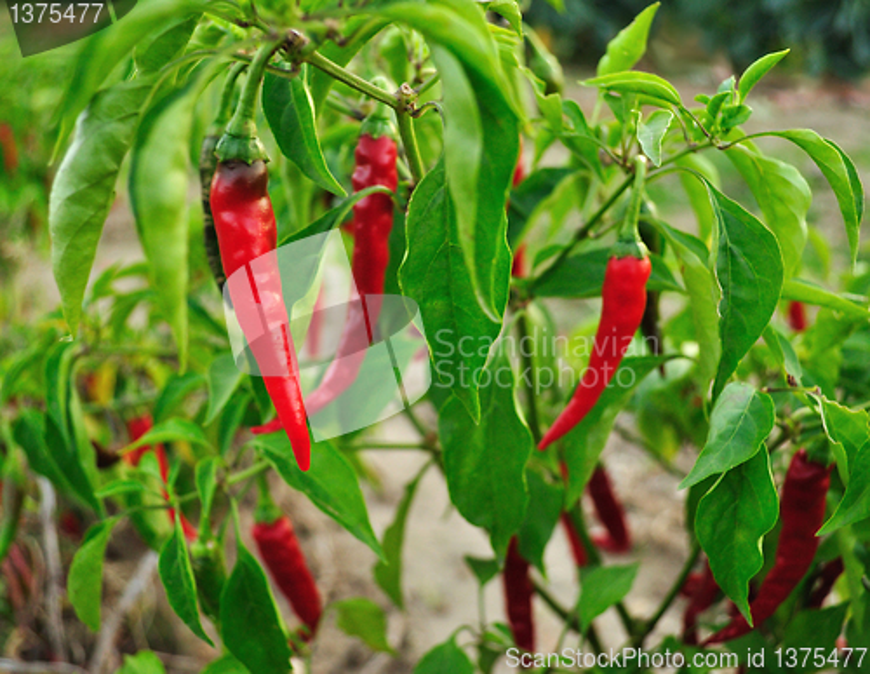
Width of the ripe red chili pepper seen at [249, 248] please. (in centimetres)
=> 1.3 centimetres.
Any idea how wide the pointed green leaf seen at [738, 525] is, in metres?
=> 0.020 metres.
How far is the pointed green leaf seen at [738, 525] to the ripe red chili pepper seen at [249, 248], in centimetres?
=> 14.7 centimetres.
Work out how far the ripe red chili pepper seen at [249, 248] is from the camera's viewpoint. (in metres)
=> 0.257 metres.
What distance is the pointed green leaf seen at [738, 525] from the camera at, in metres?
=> 0.279 metres.
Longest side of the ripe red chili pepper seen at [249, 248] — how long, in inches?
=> 4.0 inches.
